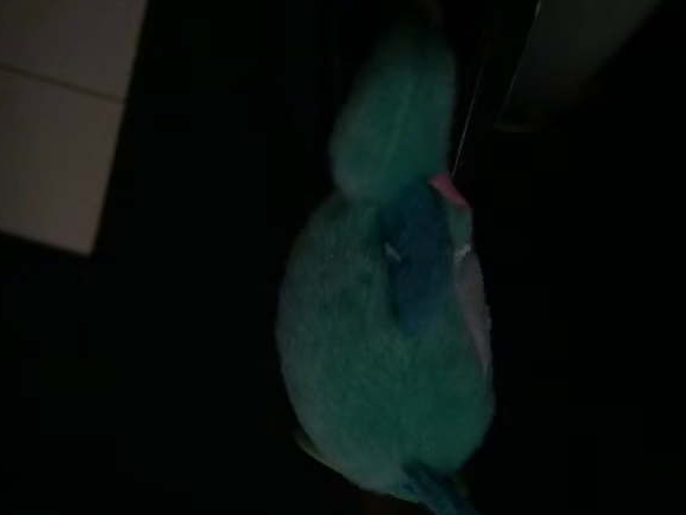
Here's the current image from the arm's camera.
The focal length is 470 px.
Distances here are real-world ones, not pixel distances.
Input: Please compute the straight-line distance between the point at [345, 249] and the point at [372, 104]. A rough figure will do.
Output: It's about 2 centimetres.
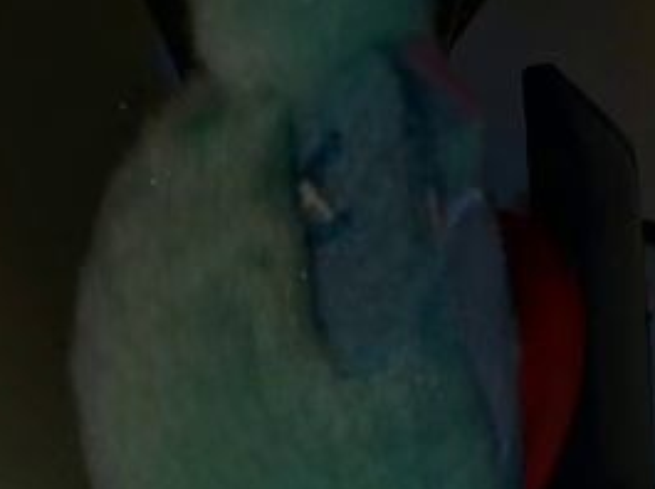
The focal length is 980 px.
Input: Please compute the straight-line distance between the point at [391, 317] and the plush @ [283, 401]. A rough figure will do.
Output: It's about 1 centimetre.
